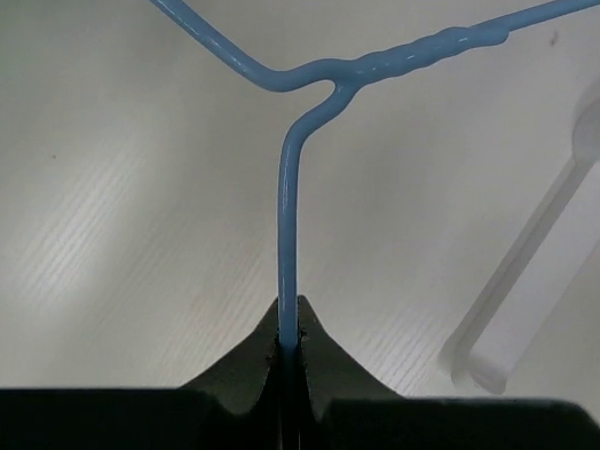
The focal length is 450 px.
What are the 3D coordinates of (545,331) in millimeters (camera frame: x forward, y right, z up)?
(284, 158, -69)

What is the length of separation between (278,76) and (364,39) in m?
0.059

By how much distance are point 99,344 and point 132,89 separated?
0.166 m

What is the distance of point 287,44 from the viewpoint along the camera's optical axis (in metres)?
0.287

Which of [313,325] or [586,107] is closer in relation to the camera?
[313,325]

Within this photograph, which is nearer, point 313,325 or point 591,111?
point 313,325

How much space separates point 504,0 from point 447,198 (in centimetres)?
12.9

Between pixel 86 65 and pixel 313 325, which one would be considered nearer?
pixel 313 325

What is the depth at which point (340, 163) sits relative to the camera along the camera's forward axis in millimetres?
286

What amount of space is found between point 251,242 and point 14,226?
15.5cm

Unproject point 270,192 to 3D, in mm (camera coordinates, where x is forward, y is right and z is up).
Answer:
(287, -19, 20)

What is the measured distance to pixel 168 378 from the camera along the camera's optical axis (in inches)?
11.33

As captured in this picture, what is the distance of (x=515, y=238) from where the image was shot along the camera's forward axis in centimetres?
28.5

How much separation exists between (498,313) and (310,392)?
227mm

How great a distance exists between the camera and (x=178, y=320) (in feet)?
0.944

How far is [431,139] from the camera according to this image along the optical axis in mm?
285

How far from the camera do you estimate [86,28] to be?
0.289 metres

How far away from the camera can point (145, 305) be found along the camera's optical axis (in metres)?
0.288

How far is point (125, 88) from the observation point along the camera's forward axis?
0.288 metres

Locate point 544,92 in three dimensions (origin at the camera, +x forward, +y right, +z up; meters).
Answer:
(0.284, 0.154, 0.084)

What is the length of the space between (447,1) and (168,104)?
0.614ft
